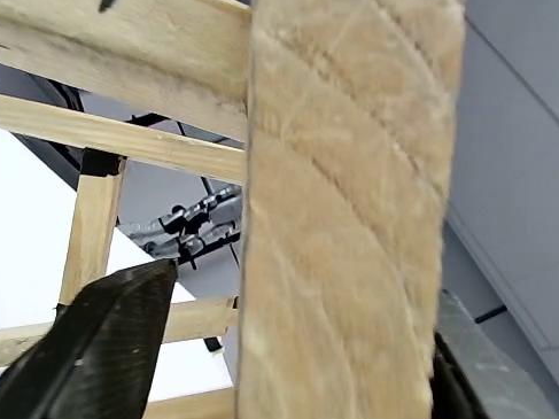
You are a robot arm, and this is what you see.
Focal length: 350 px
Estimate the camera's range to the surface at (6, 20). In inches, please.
3.0 in.
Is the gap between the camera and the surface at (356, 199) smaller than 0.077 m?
Yes.
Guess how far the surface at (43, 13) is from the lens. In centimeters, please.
7.3 cm.
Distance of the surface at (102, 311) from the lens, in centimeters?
6.4 cm.
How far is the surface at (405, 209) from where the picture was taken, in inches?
2.3 in.
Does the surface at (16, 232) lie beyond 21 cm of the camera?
Yes.
